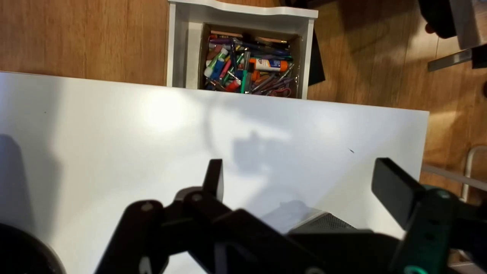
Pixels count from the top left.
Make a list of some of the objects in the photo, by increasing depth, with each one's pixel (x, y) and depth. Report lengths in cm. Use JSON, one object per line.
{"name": "black round object", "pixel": [21, 252], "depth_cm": 33.8}
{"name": "black mesh object", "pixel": [324, 221], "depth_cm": 37.2}
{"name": "white drawer", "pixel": [187, 18], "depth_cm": 64.3}
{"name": "green marker", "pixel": [207, 72], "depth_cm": 67.4}
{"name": "blue marker", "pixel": [218, 67], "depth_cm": 67.7}
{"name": "green marker", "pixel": [247, 54], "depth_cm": 68.2}
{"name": "cardboard box", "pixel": [294, 40], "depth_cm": 68.8}
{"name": "red scissors", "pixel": [286, 92], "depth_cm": 70.1}

